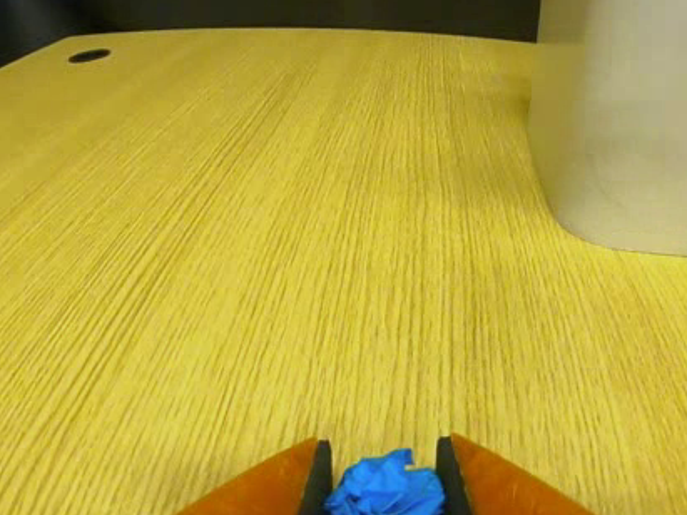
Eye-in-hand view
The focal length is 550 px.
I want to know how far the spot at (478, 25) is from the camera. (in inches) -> Roughly 23.6 inches.
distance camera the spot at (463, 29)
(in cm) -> Roughly 60.8 centimetres.
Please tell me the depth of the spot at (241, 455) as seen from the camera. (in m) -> Roughly 0.161 metres.
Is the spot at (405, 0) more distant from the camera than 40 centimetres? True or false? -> True.
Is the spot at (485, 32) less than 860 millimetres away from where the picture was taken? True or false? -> True.
